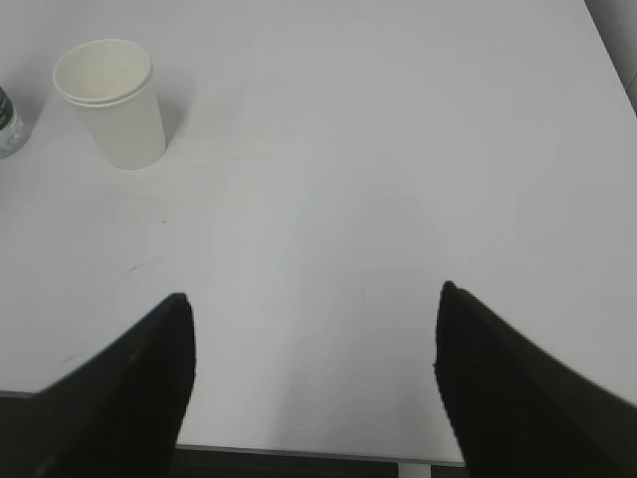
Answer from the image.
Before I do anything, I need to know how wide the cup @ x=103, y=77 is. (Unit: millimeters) 64mm
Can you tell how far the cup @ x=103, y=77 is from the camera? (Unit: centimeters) 39.5cm
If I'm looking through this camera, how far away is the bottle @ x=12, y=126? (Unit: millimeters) 424mm
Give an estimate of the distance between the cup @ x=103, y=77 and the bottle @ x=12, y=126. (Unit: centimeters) 10.1cm
